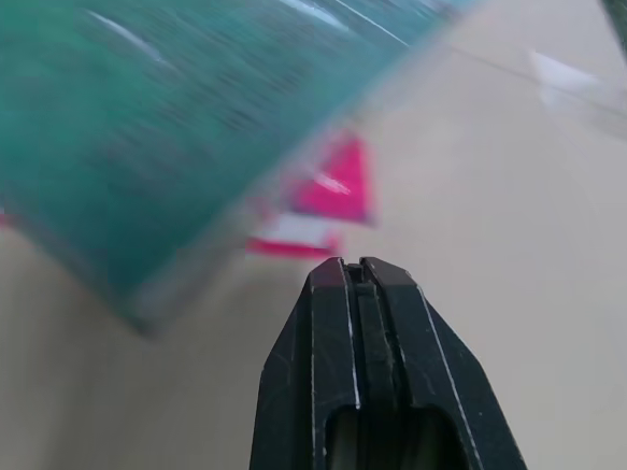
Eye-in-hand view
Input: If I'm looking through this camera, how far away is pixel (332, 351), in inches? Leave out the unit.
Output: 2.5
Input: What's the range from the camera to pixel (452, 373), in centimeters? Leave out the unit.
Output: 6.1
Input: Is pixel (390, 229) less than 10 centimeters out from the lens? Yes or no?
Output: no
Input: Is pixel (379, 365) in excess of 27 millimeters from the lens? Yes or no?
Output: yes
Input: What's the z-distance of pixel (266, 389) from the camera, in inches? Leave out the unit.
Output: 2.4
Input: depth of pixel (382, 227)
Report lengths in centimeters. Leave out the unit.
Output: 16.5
